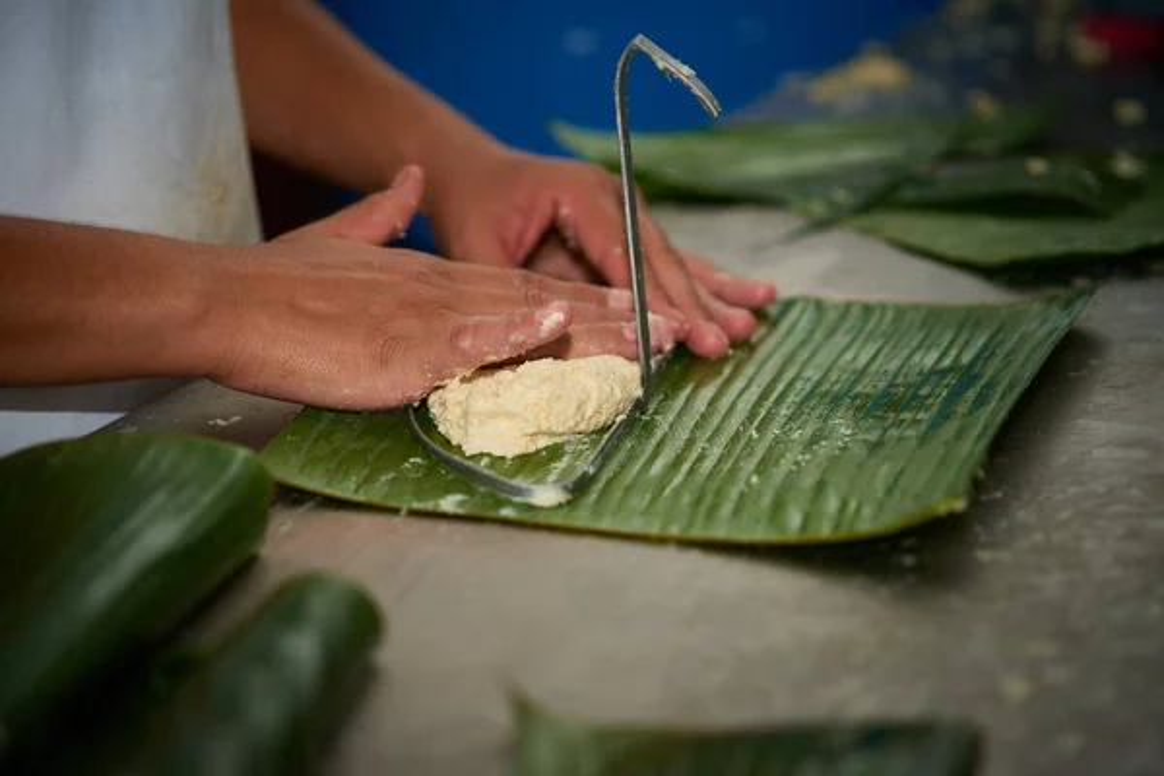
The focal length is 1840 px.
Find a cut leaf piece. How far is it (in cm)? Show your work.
Pixel: (751, 433)
Endpoints: (280, 480), (1025, 387)
Span in pixels = √((1025 - 280)² + (480 - 387)²) = 751 px
Physical span ≈ 33.5 cm
Distance from the camera = focal length · physical span / span in pixels = 1840 · 33.5 / 751 = 82.1 cm
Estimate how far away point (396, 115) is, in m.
1.08
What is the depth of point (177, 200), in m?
0.97
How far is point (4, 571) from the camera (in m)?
0.68
